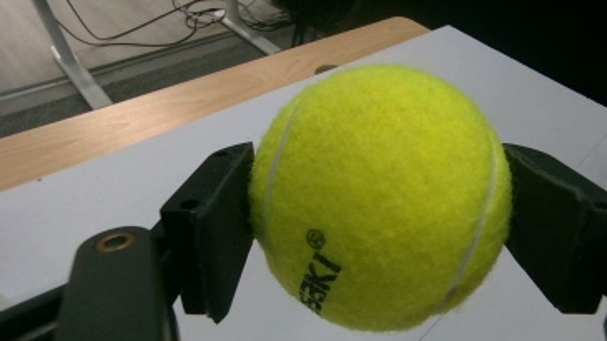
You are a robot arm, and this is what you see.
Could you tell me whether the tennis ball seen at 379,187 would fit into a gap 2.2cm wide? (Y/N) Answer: N
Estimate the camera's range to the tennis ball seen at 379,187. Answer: Looks like 61mm.
